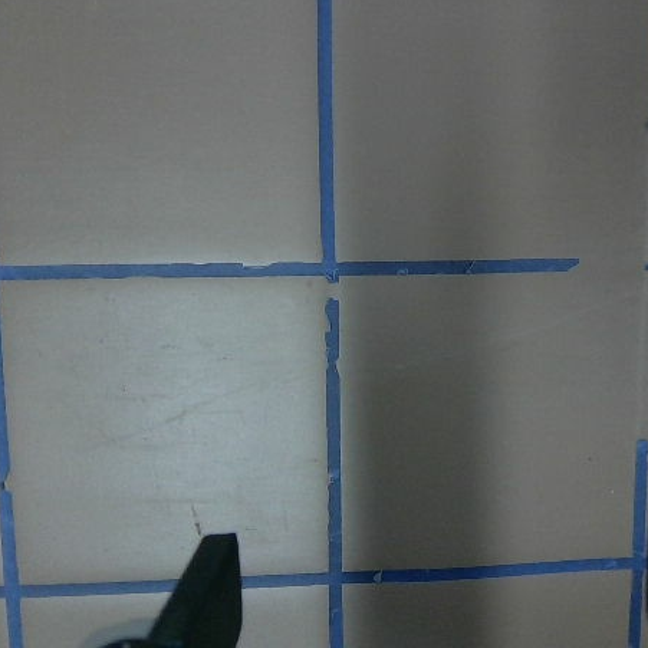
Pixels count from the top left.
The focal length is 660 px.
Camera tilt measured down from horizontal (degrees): 81
